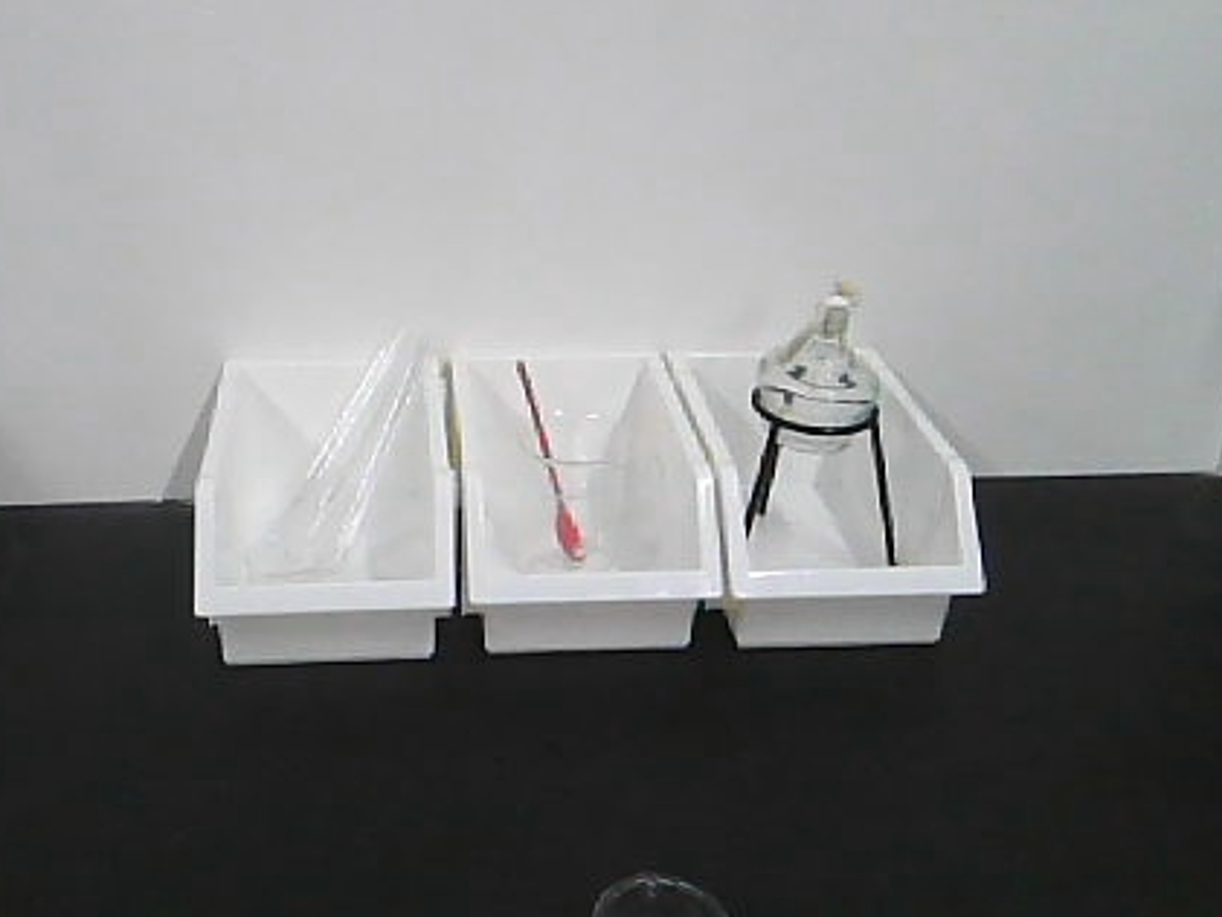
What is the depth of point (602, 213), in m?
0.999
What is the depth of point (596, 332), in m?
1.035
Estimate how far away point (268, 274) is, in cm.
100.2
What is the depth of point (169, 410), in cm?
103.9
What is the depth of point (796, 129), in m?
0.984
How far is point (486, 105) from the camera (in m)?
0.963
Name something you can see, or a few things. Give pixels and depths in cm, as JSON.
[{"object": "clear glass tubes", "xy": [338, 448], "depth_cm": 102.7}, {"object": "small beaker in bin", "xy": [573, 494], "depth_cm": 101.2}, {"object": "glass alcohol lamp", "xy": [819, 367], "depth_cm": 91.6}, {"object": "black metal tripod stand", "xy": [761, 486], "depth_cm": 105.6}, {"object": "red glass dropper", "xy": [567, 523], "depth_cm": 98.8}]
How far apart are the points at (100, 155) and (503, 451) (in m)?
0.354
